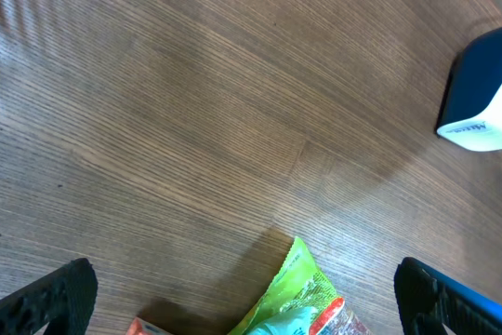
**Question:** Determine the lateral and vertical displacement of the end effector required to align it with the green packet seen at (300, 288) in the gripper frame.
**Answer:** 0.048 meters right; 0.137 meters down

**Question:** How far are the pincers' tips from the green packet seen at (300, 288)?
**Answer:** 0.188 meters

